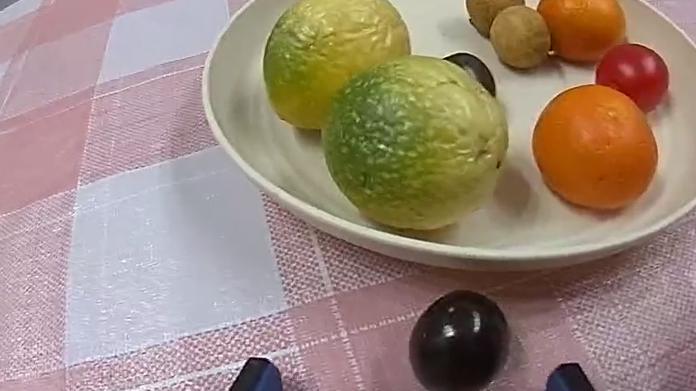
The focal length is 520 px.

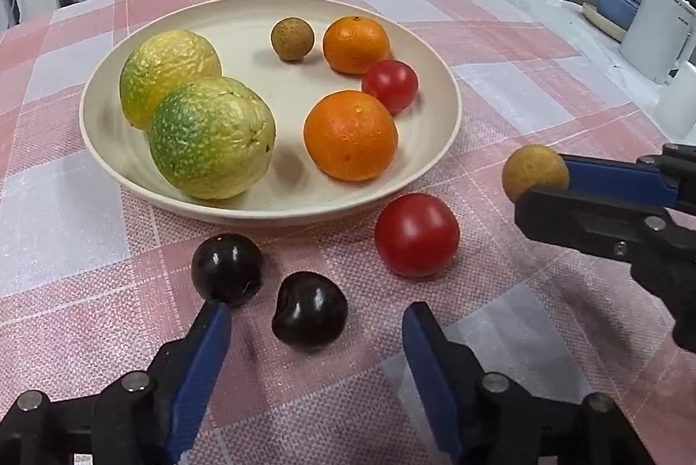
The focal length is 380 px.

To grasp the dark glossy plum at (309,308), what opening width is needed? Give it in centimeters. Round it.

2 cm

